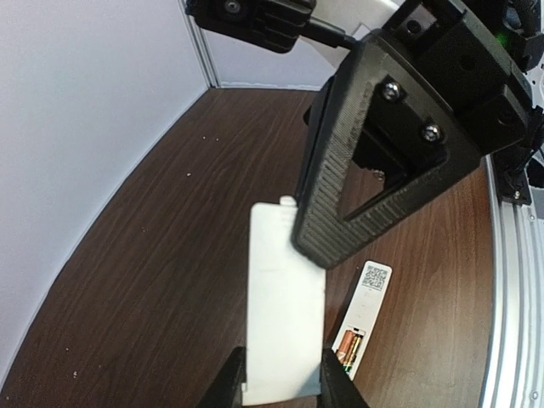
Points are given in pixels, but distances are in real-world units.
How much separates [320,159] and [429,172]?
41mm

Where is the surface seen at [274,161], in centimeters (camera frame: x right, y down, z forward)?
(-0.8, -9.0, 51.0)

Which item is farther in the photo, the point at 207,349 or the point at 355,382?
the point at 207,349

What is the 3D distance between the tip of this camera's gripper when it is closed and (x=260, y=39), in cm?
13.1

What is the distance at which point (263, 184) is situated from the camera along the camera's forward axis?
48.2cm

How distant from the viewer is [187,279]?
393mm

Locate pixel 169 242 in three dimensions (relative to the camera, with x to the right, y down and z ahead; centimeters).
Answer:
(-17.8, 5.0, 43.9)

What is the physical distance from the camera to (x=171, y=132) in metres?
0.643

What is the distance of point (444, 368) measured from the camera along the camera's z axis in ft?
0.855

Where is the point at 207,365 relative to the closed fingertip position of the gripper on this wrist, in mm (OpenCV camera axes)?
(-90, 137, 219)

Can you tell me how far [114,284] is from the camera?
0.406 metres

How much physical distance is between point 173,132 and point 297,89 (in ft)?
1.041

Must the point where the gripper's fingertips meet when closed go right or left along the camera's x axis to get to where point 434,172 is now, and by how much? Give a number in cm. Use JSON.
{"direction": "right", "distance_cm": 5.4}

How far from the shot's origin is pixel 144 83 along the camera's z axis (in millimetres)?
575

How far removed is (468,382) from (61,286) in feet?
2.158

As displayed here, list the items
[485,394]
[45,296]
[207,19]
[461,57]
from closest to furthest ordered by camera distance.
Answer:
[461,57]
[207,19]
[485,394]
[45,296]

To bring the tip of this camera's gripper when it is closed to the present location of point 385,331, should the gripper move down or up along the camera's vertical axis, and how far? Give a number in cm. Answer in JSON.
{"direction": "down", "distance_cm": 8.8}

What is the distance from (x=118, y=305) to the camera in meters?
0.381

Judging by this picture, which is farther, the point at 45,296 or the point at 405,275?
the point at 45,296

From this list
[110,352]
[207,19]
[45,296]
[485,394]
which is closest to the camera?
[207,19]

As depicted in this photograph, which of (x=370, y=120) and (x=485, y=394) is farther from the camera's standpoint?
(x=485, y=394)

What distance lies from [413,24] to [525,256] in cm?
41.0

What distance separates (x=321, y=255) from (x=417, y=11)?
0.312 ft

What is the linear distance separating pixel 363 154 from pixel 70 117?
1.839 feet

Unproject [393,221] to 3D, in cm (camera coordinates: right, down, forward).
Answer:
(3.7, 0.3, 8.9)

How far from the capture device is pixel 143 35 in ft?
1.726

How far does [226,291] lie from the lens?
1.219 feet
